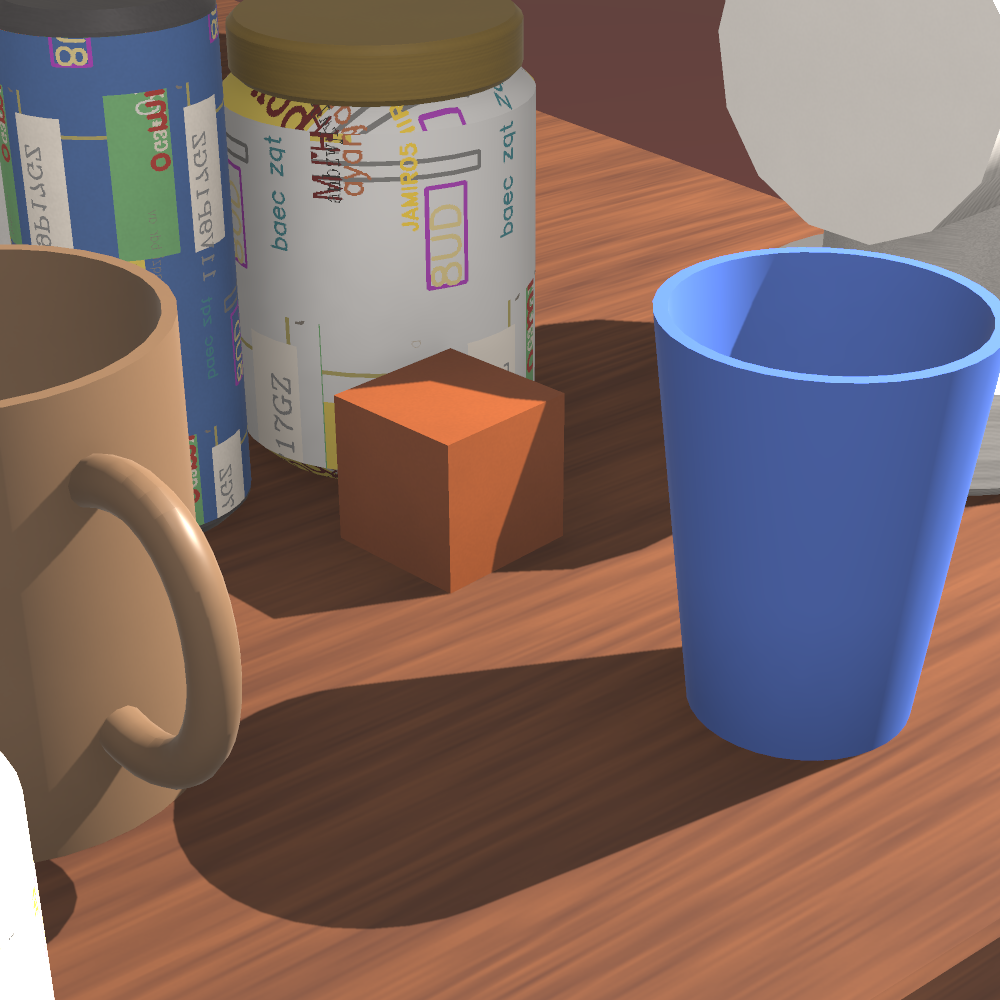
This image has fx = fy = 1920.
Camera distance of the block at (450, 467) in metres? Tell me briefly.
Maybe 0.444 m.

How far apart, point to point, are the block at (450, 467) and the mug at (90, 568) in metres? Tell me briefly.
Straight line: 0.115 m.

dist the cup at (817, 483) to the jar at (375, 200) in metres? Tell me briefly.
I'd say 0.157 m.

